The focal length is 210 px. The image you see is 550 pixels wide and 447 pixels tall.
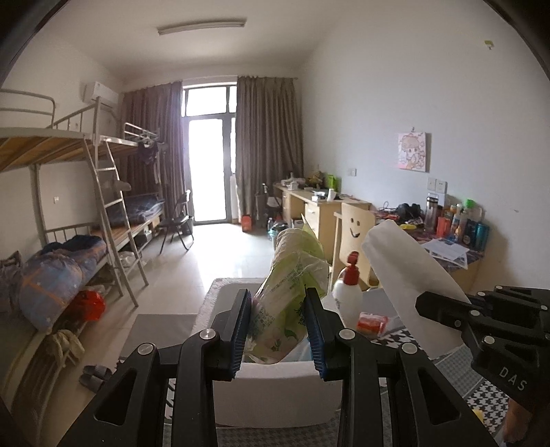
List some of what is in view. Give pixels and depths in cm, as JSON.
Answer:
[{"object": "white foam box", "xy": [275, 399], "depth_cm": 17.1}]

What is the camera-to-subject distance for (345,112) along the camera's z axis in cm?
201.4

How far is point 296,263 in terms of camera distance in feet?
0.37

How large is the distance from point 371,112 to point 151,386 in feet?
7.24

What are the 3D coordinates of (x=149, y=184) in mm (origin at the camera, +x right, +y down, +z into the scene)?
(-2196, -945, 3086)

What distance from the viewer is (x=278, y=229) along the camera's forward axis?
259.1 cm

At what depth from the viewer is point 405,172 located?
1.37 m

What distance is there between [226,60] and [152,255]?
11.065 feet

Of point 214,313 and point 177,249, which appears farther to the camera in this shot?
point 177,249

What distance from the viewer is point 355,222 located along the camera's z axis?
46.32 inches

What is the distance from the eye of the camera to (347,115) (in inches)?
78.97

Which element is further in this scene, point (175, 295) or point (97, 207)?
point (175, 295)

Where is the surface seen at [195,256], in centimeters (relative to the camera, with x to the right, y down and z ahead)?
(-100.3, 20.6, 248.5)

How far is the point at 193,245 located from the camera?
2.81 meters

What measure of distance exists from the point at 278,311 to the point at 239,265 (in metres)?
2.26

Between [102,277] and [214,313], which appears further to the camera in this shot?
[102,277]

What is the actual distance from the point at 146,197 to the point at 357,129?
127.87 inches

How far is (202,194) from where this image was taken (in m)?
3.57
